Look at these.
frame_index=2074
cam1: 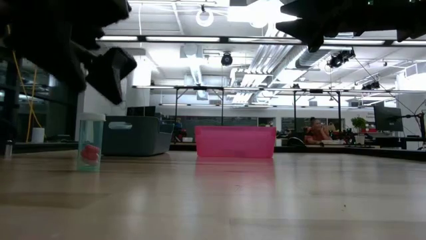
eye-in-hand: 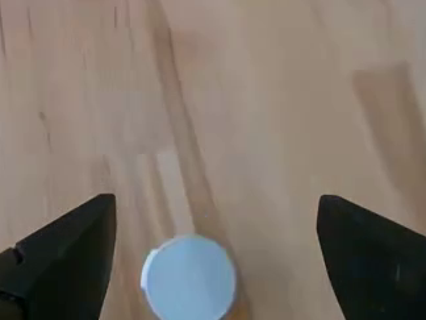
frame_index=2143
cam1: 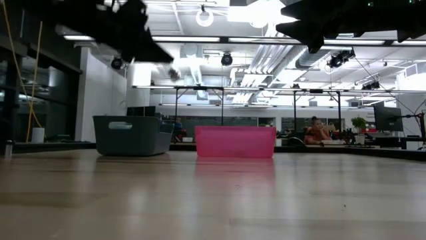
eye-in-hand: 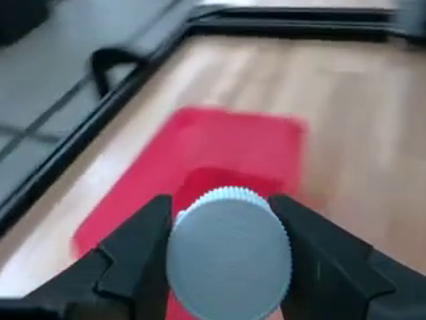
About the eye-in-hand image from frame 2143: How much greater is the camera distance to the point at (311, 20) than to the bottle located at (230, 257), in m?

By about 0.564m.

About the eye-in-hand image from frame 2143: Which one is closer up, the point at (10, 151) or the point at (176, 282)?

The point at (176, 282), by the look of it.

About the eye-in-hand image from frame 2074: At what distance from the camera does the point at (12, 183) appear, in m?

Roughly 0.186m from the viewpoint.

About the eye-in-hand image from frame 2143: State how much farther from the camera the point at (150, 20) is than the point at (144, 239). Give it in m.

3.074m more distance.

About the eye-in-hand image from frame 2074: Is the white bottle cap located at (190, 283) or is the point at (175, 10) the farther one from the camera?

I think the point at (175, 10).

